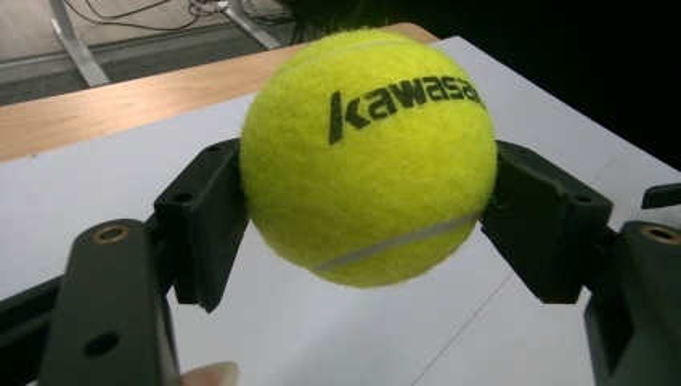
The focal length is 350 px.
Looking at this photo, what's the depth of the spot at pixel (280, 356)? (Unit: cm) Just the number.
21

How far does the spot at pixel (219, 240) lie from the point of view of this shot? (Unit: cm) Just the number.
8

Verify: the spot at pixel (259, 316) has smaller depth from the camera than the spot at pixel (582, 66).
yes

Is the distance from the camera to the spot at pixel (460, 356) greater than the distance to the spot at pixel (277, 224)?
yes

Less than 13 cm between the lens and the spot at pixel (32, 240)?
no

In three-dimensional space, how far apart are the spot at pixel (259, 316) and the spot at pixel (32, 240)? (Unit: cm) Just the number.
16

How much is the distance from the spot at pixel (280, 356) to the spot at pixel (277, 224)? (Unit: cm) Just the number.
15

